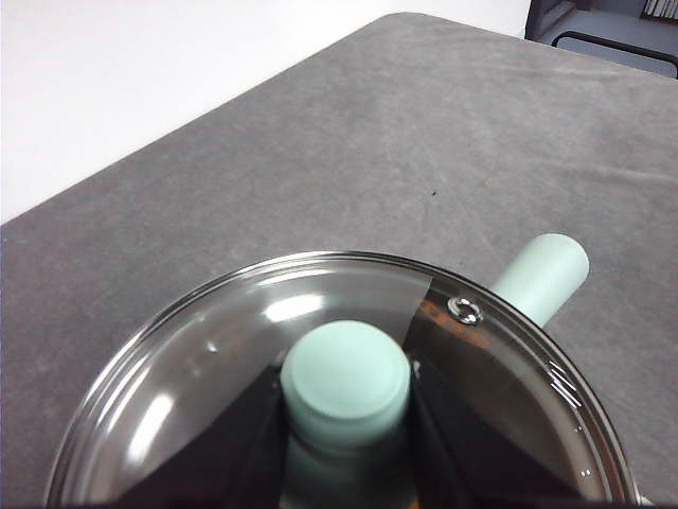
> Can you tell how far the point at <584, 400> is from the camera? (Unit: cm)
15.9 cm.
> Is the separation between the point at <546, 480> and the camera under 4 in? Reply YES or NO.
YES.
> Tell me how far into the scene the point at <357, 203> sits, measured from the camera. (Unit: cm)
44.7 cm.
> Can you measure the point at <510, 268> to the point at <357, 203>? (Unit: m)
0.228 m.
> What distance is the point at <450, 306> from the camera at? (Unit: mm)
185 mm.
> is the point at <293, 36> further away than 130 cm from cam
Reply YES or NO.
NO.
